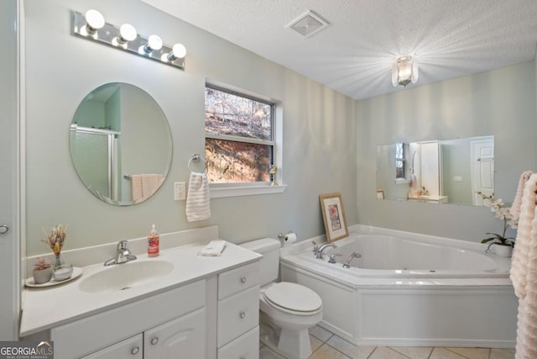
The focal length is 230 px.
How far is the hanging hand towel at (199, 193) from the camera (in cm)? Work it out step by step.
Edges: (198, 172), (198, 221)
Physical size ≈ 34.5 cm
Apparent size = 221 - 172 = 49 px
Depth = focal length * physical size / apparent size = 230 * 34.5 / 49 = 161.9 cm
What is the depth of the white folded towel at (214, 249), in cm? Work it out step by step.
Edges: (198, 254), (226, 241)
Physical size ≈ 19.4 cm
Apparent size = sqrt((226 - 198)^2 + (254 - 241)^2) = 31 px
Depth = focal length * physical size / apparent size = 230 * 19.4 / 31 = 143.9 cm
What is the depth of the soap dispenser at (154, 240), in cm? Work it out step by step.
Edges: (154, 224), (153, 257)
Physical size ≈ 20.3 cm
Apparent size = sqrt((154 - 153)^2 + (257 - 224)^2) = 33 px
Depth = focal length * physical size / apparent size = 230 * 20.3 / 33 = 141.5 cm
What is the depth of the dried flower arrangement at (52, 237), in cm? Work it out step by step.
Edges: (57, 224), (57, 255)
Physical size ≈ 14.9 cm
Apparent size = 255 - 224 = 31 px
Depth = focal length * physical size / apparent size = 230 * 14.9 / 31 = 110.5 cm
